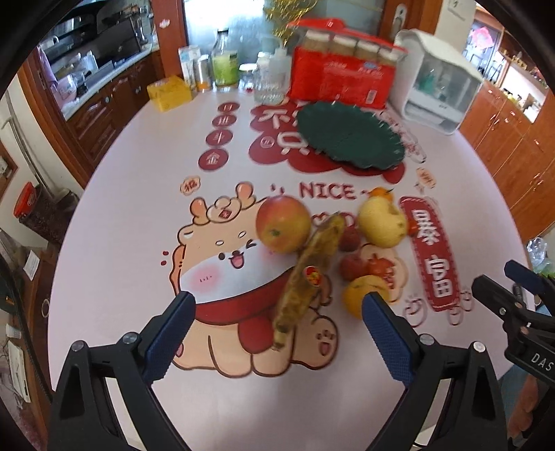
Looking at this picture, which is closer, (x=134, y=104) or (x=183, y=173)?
(x=183, y=173)

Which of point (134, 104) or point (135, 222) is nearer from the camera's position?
point (135, 222)

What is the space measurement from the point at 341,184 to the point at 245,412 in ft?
1.162

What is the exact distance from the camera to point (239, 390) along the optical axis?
19.2 cm

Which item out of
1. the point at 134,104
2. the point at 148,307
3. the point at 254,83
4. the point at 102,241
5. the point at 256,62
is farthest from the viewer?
the point at 134,104

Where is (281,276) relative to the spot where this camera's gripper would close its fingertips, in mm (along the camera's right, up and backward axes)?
(7, -16, -128)

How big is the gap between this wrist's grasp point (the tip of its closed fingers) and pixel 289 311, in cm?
8.8

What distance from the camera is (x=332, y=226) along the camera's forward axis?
0.729ft

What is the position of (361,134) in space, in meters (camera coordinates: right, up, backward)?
(0.185, 0.218, -0.400)

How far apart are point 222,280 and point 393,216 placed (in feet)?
0.753

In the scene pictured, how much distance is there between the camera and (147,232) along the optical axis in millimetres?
280

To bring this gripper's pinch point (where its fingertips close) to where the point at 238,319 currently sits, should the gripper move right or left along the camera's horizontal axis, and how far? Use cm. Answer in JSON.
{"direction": "left", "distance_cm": 4.3}

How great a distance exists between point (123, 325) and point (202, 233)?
175 millimetres

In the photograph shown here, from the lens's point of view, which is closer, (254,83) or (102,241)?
(102,241)

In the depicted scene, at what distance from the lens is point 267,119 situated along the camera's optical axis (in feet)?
1.375

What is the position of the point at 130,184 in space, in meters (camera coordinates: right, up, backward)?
(-0.274, 0.096, -0.325)

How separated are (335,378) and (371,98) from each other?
2.052 ft

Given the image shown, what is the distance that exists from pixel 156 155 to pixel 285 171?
26.5 centimetres

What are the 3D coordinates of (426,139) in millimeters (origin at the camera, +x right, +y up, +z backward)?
(424, 271, -448)

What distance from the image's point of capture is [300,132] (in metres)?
0.363

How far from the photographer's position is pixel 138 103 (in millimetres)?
1252

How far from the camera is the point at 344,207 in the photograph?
0.312m

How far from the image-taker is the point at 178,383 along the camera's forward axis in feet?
0.618

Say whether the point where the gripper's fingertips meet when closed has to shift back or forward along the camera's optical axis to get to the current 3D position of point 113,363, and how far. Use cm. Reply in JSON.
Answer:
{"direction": "back", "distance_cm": 8.2}

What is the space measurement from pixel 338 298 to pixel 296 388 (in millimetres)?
121

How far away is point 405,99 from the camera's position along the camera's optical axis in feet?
1.393

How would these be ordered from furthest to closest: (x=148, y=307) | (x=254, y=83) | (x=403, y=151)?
(x=254, y=83)
(x=403, y=151)
(x=148, y=307)
